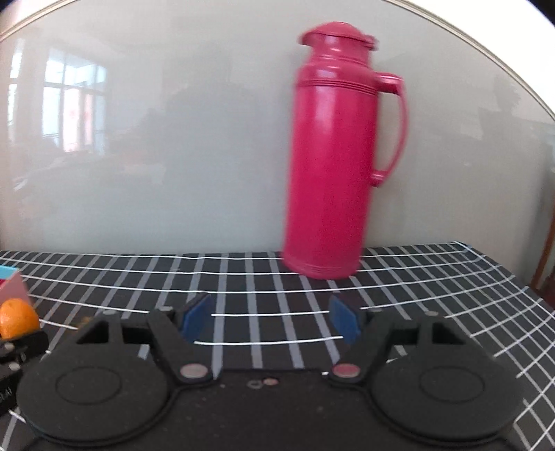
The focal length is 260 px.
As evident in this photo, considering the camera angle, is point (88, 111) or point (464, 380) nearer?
point (464, 380)

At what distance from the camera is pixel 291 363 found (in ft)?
0.763

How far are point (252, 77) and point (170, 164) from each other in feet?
0.661

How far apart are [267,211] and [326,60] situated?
0.273 m

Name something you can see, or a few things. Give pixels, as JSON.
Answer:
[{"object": "box", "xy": [12, 283]}]

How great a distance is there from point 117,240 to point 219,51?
0.389 meters

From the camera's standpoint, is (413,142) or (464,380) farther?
(413,142)

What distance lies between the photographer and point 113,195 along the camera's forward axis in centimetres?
40.4

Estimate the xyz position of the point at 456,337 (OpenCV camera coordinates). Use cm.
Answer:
(6.2, 3.4, 6.5)

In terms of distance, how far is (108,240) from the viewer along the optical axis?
1.407 feet

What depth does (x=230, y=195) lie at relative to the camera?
439 mm

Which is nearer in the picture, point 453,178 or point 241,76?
point 241,76

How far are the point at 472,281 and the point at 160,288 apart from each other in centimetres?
53.5

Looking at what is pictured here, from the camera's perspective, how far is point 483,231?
56.5cm

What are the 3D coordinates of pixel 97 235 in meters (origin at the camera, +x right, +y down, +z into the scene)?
(-0.340, -0.001, 0.422)

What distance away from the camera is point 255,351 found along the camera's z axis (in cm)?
24.6

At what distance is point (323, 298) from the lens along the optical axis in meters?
0.337

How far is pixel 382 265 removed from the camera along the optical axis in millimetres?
428
